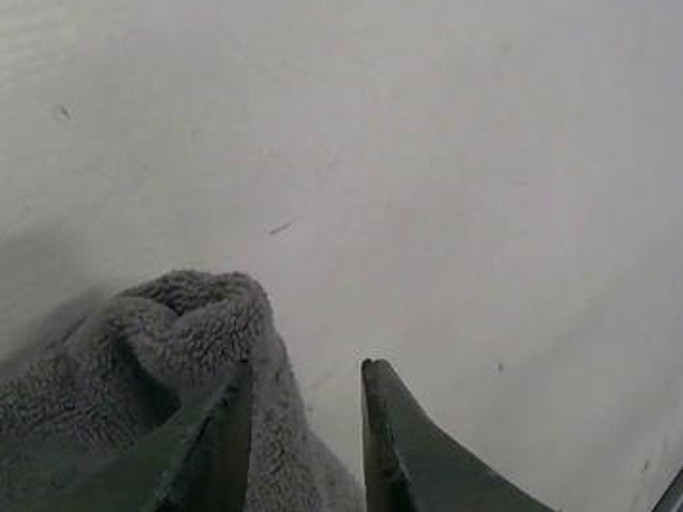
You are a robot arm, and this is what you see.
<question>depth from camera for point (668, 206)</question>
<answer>45.1 cm</answer>
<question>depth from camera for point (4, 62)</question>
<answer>19.6 cm</answer>
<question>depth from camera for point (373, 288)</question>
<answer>28.9 cm</answer>
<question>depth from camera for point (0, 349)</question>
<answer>19.9 cm</answer>
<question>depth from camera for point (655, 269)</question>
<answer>44.3 cm</answer>
